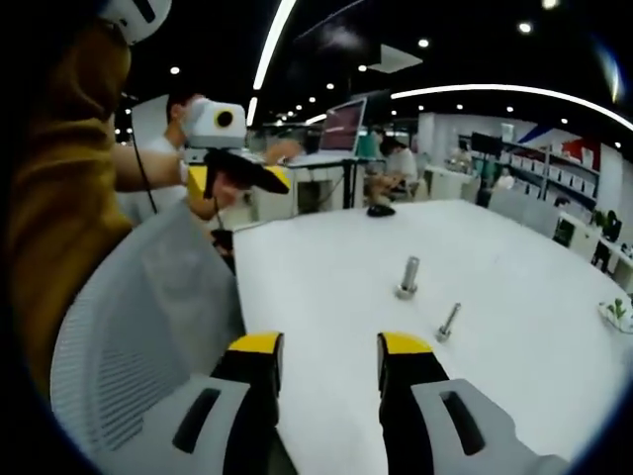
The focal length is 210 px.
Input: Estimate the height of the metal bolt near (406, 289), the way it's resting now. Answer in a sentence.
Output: I'd say 65 millimeters.
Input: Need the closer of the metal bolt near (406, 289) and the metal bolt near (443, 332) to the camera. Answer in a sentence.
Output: The metal bolt near (443, 332) is in front.
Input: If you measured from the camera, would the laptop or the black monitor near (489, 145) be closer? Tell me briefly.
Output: Should be the laptop.
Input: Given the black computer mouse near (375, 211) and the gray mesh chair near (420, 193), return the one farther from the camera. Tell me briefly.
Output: Farther: the gray mesh chair
